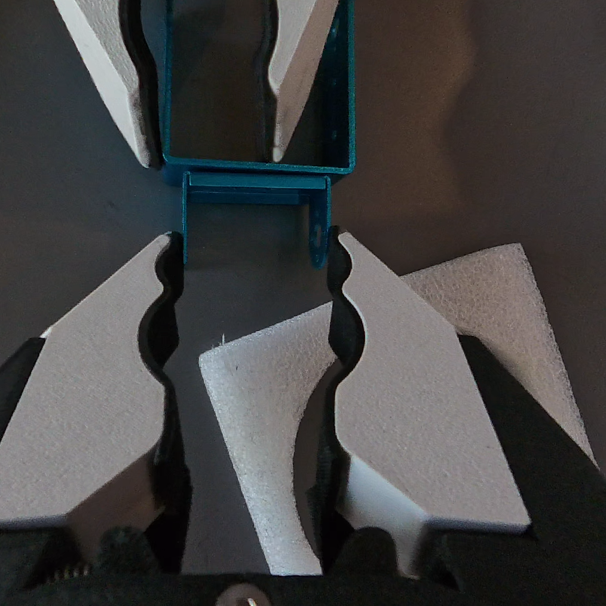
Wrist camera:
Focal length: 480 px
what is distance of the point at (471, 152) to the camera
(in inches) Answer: 7.2
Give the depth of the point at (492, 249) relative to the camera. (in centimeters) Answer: 17.2
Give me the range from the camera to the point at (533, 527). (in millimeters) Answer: 66
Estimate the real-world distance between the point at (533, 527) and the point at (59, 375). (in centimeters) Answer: 7.5
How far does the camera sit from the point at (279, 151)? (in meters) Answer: 0.133
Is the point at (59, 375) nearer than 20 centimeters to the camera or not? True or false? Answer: true
